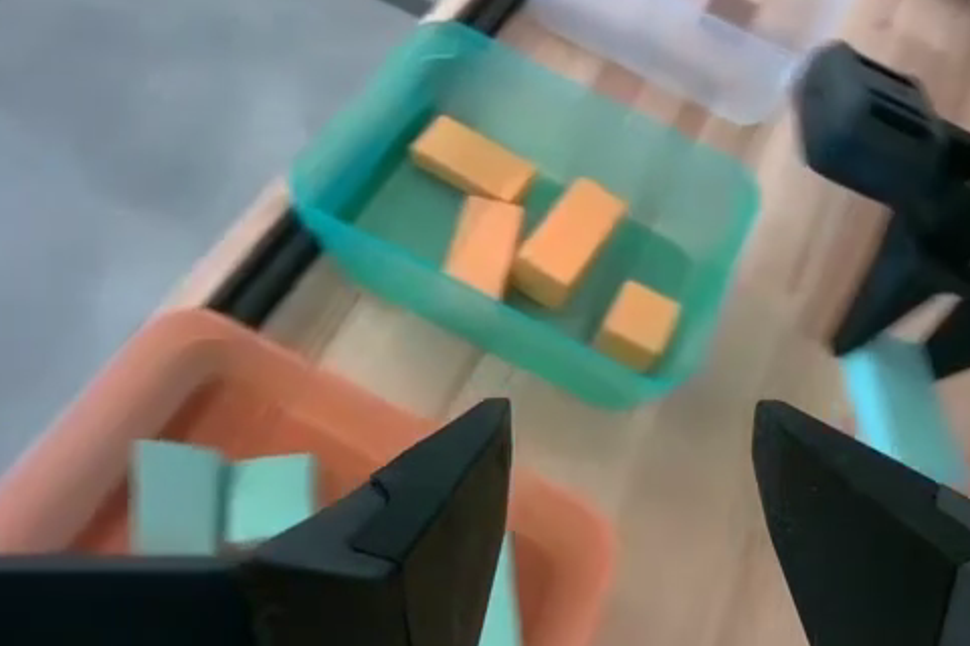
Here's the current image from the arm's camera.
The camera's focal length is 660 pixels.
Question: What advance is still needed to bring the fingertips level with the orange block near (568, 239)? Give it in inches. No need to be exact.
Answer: It's 9 inches.

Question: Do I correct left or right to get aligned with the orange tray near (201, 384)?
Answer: My answer: left.

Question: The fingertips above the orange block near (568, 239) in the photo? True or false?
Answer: False.

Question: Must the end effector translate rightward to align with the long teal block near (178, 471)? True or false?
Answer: false

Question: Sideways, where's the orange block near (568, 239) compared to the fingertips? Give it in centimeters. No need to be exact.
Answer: Probably 2 centimeters left.

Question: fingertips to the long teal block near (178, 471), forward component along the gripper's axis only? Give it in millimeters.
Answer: 106 millimeters more.

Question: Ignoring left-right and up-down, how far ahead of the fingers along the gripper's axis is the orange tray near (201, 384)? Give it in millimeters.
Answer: About 149 millimeters.

